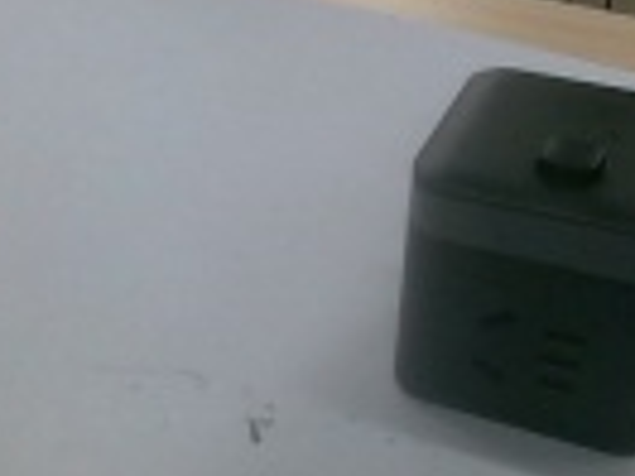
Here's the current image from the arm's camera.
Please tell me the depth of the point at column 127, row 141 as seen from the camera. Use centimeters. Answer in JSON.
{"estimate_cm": 33.3}
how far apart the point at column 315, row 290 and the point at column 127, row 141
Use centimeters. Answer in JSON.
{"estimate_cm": 9.7}
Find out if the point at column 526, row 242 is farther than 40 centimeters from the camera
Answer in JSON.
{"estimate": false}
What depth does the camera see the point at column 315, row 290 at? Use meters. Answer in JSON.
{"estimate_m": 0.271}
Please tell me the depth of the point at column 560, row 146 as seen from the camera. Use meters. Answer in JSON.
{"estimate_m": 0.212}
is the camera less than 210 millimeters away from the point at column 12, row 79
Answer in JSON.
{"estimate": false}
